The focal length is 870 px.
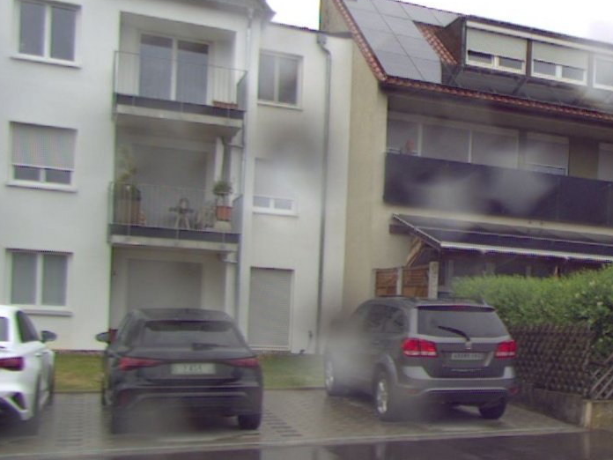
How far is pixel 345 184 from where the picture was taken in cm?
2462

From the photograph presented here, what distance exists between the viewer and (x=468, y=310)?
11.6 m

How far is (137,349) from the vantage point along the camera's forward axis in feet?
34.3

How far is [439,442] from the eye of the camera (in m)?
11.2

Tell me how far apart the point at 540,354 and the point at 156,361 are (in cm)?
572

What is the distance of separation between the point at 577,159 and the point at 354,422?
1682cm

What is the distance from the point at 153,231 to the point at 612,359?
40.7 feet

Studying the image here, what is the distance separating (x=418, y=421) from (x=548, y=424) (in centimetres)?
180

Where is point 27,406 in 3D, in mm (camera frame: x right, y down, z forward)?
(-2977, 1892, 10209)

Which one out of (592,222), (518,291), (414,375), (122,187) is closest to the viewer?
(414,375)

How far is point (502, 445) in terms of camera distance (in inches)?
444

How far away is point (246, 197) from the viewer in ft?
76.3

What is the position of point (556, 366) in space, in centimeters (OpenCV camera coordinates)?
(367, 190, 1233)

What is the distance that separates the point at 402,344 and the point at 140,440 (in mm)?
3456

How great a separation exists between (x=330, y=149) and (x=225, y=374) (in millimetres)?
14962

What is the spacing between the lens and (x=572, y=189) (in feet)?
77.3

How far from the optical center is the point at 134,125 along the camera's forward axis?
23.6 meters

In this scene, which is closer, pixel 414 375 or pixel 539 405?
pixel 414 375

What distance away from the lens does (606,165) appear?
25927mm

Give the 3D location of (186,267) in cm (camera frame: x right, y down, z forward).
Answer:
(-304, 99, 2399)

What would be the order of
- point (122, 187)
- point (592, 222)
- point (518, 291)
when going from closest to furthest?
point (518, 291)
point (122, 187)
point (592, 222)

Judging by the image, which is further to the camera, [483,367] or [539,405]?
[539,405]

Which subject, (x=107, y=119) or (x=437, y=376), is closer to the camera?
(x=437, y=376)
